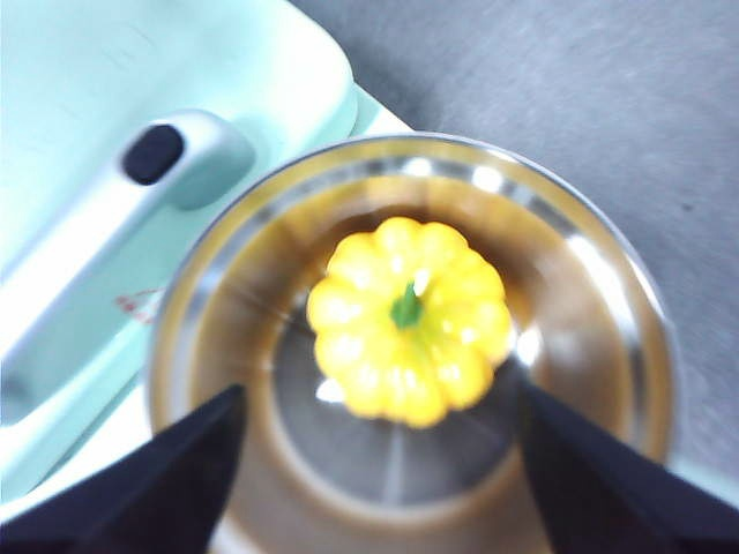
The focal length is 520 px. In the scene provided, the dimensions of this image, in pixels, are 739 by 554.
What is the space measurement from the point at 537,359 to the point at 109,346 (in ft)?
0.54

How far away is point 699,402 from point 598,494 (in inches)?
9.71

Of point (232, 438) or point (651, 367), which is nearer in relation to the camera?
point (232, 438)

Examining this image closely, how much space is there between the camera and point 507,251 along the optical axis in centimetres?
18.0

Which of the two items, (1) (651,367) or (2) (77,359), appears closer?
(1) (651,367)

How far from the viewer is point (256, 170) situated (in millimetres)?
218

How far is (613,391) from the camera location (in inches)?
6.25

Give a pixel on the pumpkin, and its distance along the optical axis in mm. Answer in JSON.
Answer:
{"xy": [411, 319], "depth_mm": 183}

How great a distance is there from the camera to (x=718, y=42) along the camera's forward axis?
1.013ft

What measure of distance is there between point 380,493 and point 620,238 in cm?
13.5

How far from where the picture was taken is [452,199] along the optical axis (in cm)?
17.4

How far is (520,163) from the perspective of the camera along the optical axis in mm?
151

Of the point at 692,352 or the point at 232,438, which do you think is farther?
the point at 692,352

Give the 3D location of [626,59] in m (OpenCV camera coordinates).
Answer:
(0.146, -0.128, 0.309)

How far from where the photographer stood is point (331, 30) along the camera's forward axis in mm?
315

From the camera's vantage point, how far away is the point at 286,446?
8.19 inches

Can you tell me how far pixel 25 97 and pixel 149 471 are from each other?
8.01 inches

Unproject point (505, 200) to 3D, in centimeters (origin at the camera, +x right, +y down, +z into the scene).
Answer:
(4.0, -2.4, 16.4)
